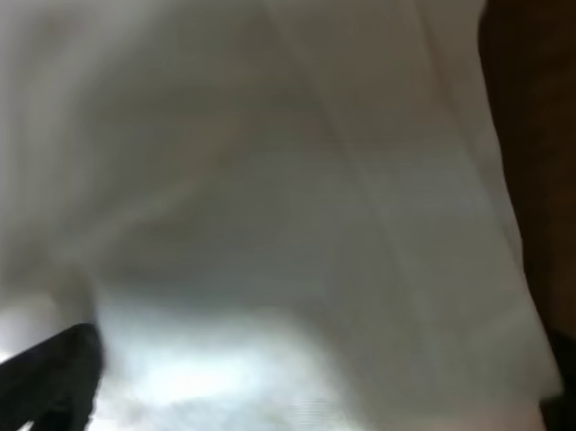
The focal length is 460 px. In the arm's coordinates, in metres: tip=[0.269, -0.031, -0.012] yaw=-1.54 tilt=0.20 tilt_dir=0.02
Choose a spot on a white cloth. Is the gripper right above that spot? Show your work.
White cloth: at (180, 121)
Spot straight below the gripper: (315, 359)
Error right in the picture ~ -0.024 m
Error up in the picture ~ 0.050 m
Picture right, in the arm's axes = (cos(yaw), sin(yaw)) = (cos(-1.54), sin(-1.54)) = (0.031, -1.000)
Picture up, in the arm's axes = (-sin(yaw), cos(yaw)) = (1.000, 0.031)
Move = error right * picture right + error up * picture up = -0.024 * (0.031, -1.000) + 0.050 * (1.000, 0.031) = (0.049, 0.026) m
Goal = tip + move = (0.269, -0.031) + (0.049, 0.026) = (0.318, -0.005) m
Distance to move = sqrt(0.049**2 + 0.026**2) = 0.055 m
Lined up (within 0.02 m)? 0.055 >= 0.02, so no
